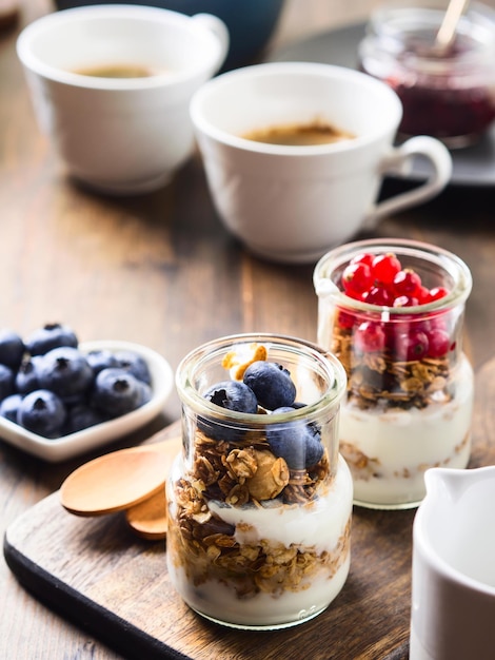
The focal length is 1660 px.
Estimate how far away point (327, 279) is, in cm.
61.2
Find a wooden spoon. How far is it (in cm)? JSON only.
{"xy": [119, 479], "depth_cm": 61.7}
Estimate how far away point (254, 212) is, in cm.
78.2
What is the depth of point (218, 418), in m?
0.533
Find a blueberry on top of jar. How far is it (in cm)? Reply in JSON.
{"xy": [271, 384], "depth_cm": 54.7}
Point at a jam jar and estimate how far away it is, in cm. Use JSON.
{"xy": [259, 482], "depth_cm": 53.0}
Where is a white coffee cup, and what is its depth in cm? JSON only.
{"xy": [313, 174], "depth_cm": 76.2}
